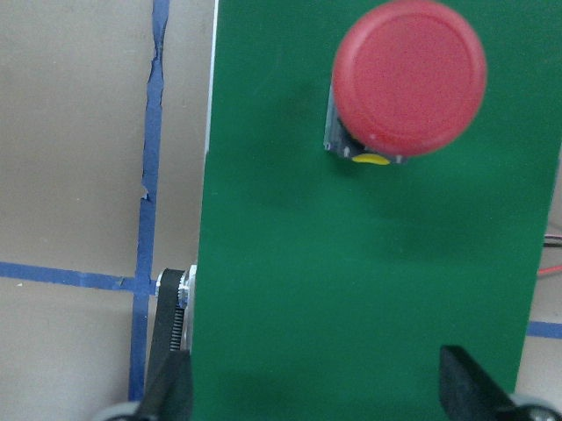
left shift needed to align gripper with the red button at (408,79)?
no
